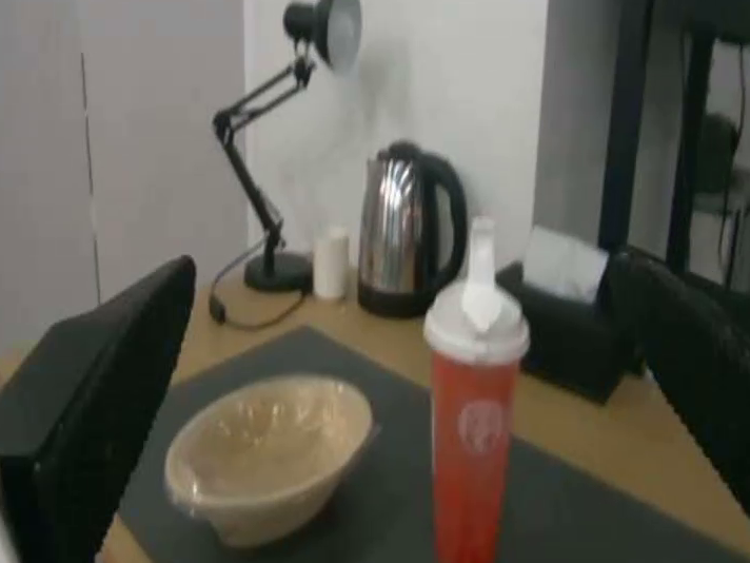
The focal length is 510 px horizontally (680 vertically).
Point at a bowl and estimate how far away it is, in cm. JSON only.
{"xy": [270, 454], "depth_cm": 55.7}
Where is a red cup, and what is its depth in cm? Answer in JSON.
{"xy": [476, 425], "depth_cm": 42.3}
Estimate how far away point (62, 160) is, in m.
1.253
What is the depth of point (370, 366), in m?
0.794
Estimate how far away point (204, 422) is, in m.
0.530
